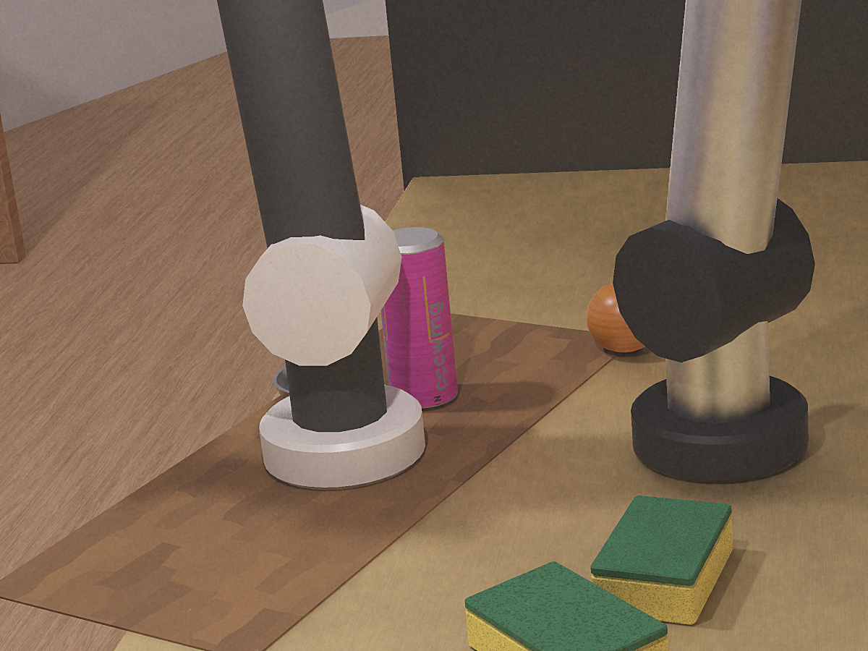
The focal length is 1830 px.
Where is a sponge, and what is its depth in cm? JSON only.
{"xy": [666, 556], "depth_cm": 109.3}
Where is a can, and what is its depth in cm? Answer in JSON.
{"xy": [420, 322], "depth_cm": 137.5}
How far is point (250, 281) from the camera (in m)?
1.250
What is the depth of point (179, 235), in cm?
403.6
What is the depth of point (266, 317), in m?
1.258
